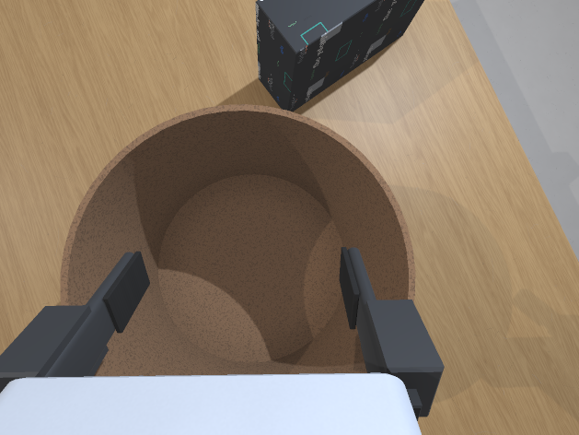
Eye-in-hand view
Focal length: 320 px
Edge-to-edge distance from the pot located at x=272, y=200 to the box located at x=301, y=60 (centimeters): 7
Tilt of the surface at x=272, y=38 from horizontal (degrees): 90
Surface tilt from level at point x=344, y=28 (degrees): 90
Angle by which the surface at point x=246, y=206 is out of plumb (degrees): 90
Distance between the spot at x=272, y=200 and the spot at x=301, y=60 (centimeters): 15
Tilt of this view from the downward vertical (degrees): 8
